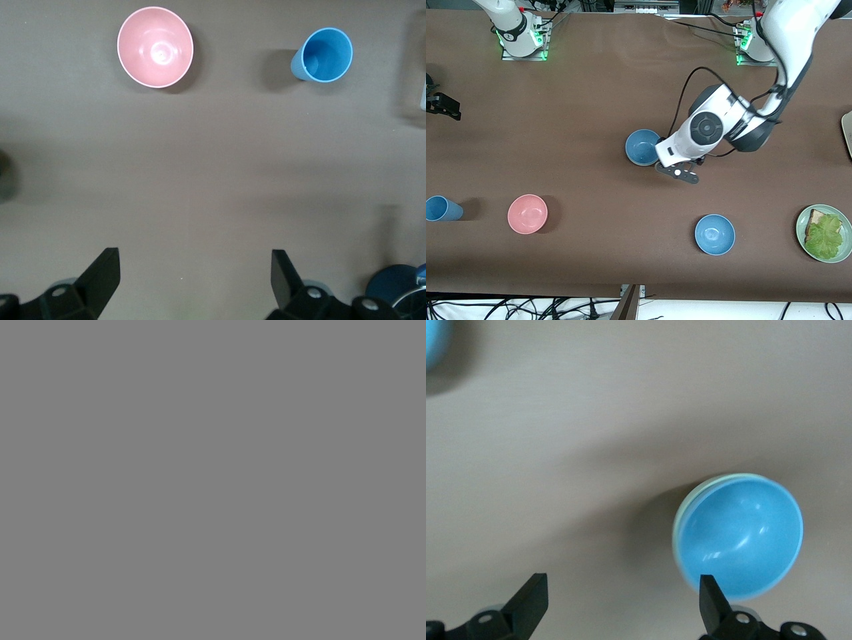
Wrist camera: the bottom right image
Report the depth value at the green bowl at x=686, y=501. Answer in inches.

I'd estimate 11.4 in.

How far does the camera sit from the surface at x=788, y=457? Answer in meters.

0.321 m from the camera.

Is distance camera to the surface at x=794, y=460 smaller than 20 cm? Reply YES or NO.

NO

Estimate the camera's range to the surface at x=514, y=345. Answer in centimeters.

About 25.7 cm from the camera.

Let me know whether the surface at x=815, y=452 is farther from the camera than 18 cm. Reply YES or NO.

YES

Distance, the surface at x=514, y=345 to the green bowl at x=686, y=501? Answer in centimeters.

24.2 cm or so.

